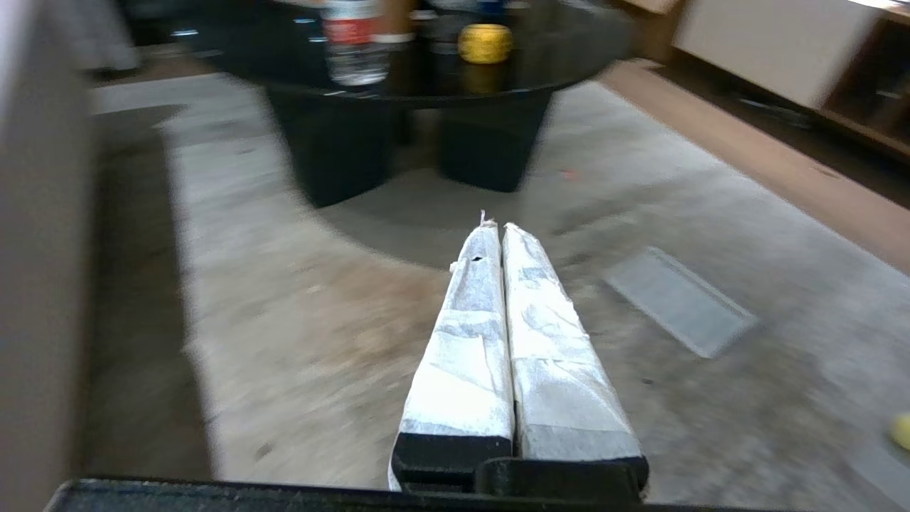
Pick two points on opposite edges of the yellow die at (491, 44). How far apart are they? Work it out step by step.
Real size ≈ 9.0 cm
Edge pixels: (458, 44), (512, 44)
Size in pixels = 512 - 458 = 54 px
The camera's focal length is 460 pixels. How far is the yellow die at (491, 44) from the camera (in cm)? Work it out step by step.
Distance = focal length · real size / size in pixels = 460 · 9.0 / 54 = 76.7 cm
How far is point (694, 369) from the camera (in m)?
0.878
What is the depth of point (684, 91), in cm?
175.2
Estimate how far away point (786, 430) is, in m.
0.801
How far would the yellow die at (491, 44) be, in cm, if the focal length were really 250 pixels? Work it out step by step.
Distance = focal length · real size / size in pixels = 250 · 9.0 / 54 = 41.7 cm
